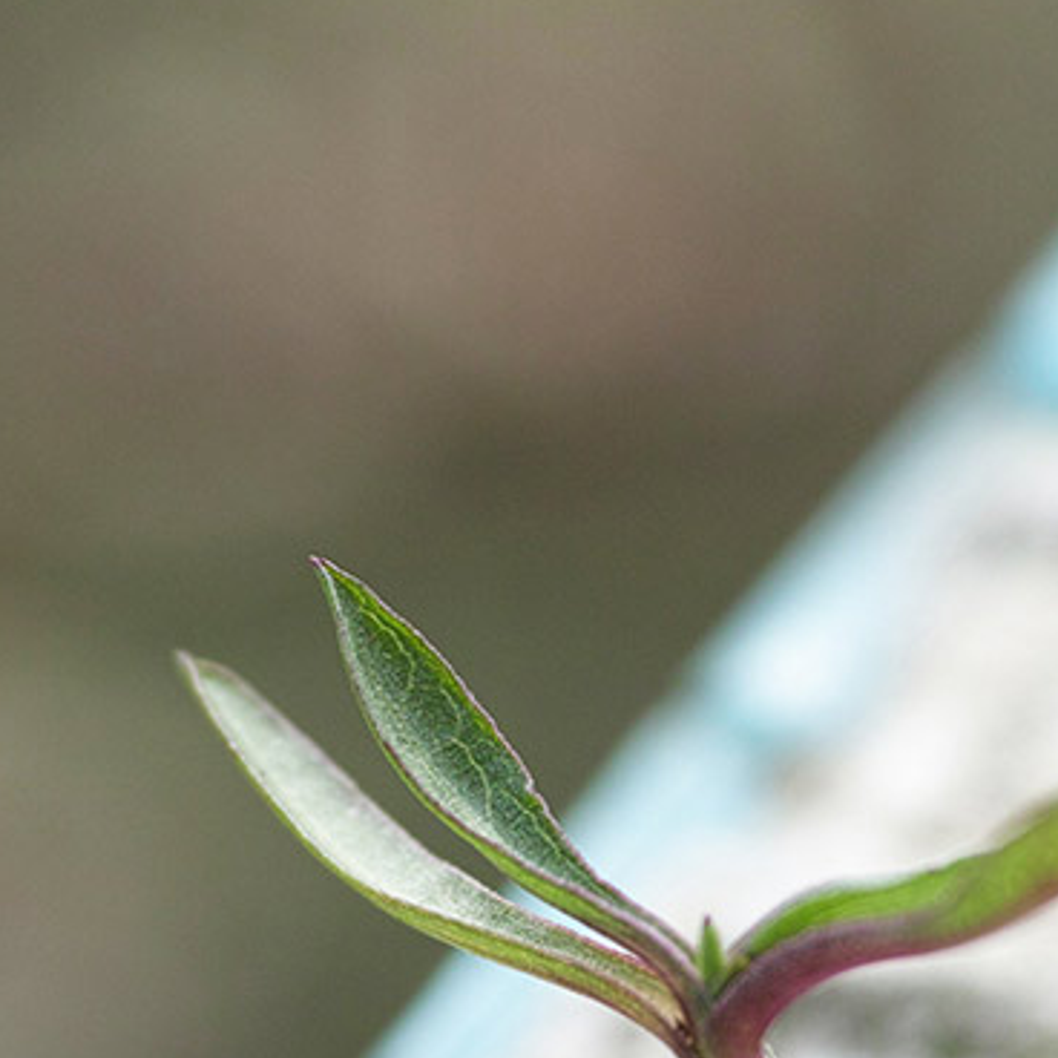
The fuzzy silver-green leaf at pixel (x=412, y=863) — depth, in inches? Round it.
Roughly 7 inches.

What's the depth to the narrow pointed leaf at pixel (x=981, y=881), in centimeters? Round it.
Looks like 17 centimeters.

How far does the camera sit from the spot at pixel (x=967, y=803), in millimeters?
Approximately 281 millimeters.

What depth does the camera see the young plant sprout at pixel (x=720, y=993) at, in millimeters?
Its depth is about 178 millimeters.

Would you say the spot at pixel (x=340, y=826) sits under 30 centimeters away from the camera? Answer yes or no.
yes

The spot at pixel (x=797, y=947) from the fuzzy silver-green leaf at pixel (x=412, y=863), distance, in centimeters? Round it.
They're about 2 centimeters apart.

